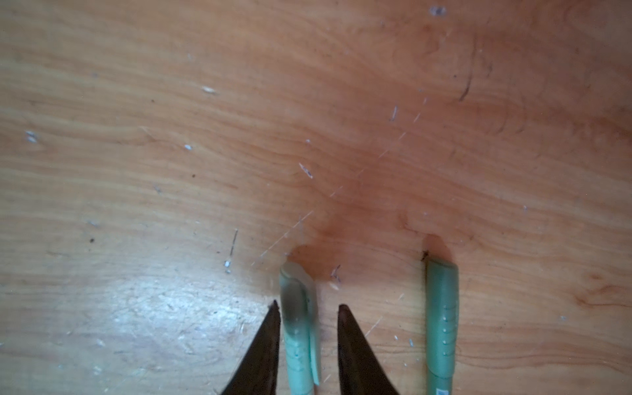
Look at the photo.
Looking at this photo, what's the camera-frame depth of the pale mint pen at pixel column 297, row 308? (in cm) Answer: Roughly 9.8 cm
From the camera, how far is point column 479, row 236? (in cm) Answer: Roughly 11.5 cm
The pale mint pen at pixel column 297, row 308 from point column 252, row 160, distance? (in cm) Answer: Roughly 6.4 cm
